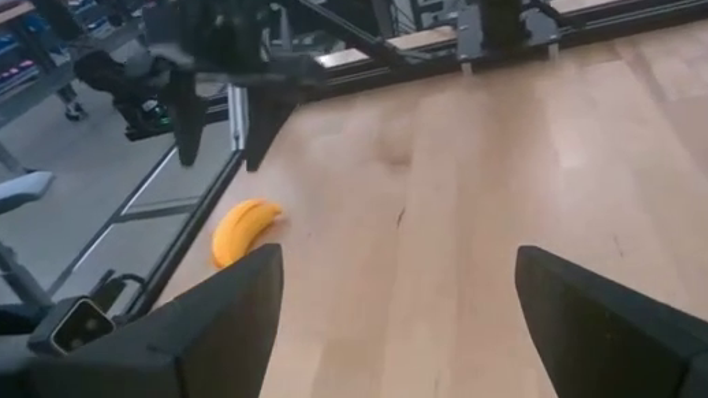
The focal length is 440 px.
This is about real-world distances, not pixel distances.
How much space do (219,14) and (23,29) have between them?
13.905 ft

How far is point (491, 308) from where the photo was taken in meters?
0.30

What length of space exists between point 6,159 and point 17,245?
105.1 cm

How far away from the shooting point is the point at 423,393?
274 mm

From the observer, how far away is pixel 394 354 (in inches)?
11.87

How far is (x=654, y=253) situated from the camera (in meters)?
0.29

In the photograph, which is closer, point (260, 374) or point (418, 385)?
point (260, 374)

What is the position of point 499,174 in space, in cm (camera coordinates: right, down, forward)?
(13.4, -2.3, 40.4)

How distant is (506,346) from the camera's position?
0.913 ft

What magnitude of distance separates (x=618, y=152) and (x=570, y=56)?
207 mm

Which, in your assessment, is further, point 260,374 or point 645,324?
point 260,374

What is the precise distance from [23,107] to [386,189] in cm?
425.1

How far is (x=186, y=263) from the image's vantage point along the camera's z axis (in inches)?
17.98

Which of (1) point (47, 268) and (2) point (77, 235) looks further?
(2) point (77, 235)

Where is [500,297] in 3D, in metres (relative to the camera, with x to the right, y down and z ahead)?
(0.102, 0.068, 0.305)

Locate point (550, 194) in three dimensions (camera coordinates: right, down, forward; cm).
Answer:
(16.3, -0.3, 36.3)

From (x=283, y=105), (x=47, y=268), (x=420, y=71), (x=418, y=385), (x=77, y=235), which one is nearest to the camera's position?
(x=418, y=385)

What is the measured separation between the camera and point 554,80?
1.646 ft

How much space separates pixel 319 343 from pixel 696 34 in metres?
0.52

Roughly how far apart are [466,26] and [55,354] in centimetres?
59.8

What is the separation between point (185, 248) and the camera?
1.582 feet

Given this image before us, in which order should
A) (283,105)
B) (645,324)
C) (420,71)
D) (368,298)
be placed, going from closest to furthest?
(645,324) < (368,298) < (283,105) < (420,71)

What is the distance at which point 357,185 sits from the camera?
0.46m
